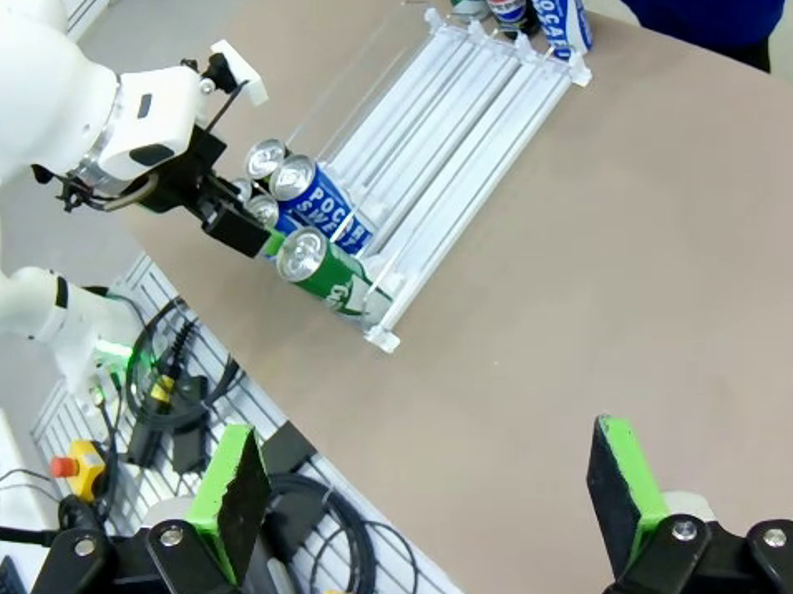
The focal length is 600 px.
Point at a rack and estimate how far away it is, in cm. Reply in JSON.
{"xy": [437, 130], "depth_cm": 69.6}
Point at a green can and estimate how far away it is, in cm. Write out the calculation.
Location: (312, 262)
Edge pixels: (321, 298), (349, 254)
Apparent span = sqrt((349 - 321)**2 + (298 - 254)**2) = 52 px
Real span ~ 4.6 cm
Distance = focal length * real span / apparent span = 600 * 4.6 / 52 = 53.1 cm
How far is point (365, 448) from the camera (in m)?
0.573
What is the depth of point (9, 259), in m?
2.784
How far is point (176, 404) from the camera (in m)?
0.858
